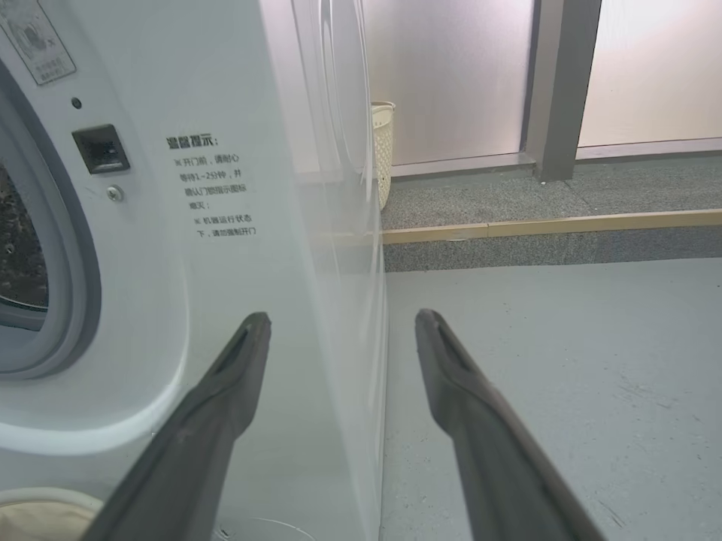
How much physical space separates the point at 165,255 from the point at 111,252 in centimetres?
3.7

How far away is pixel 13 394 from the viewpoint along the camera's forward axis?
0.309 meters

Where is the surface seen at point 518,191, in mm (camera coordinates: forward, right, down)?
(978, 407, -204)

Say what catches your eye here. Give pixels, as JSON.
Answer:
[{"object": "white lattice bin", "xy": [383, 149]}]

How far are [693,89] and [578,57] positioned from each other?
1.235 ft

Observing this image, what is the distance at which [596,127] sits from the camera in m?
1.040

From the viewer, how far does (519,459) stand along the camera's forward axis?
0.213ft

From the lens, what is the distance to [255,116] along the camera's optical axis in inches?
5.71

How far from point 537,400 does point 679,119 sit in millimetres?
943

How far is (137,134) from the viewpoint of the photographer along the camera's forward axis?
6.58 inches

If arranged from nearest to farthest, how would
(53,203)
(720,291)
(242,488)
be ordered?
(53,203) → (242,488) → (720,291)

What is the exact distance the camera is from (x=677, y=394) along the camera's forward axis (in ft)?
1.906

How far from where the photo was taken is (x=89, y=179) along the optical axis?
0.184 m

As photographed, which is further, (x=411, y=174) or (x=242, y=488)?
(x=411, y=174)

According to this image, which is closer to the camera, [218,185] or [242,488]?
[218,185]

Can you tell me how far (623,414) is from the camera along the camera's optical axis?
0.563 meters

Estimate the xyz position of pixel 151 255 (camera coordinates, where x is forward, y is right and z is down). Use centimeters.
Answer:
(20.6, -12.1, -0.8)

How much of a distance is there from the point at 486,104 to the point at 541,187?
29.0cm
